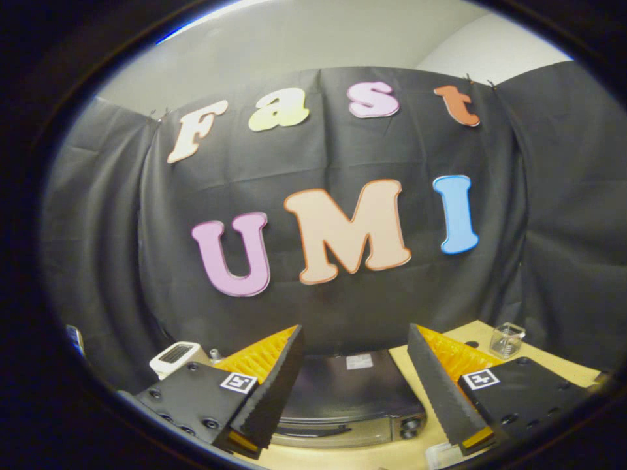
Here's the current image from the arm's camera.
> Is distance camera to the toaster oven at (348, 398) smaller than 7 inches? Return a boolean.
False
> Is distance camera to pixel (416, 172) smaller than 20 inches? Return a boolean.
False
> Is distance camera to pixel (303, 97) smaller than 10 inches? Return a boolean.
False
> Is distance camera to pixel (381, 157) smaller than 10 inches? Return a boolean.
False
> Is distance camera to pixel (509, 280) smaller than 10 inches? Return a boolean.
False
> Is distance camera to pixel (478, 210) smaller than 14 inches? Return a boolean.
False
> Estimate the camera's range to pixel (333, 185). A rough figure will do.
25 inches.
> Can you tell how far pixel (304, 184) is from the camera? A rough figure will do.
25 inches.
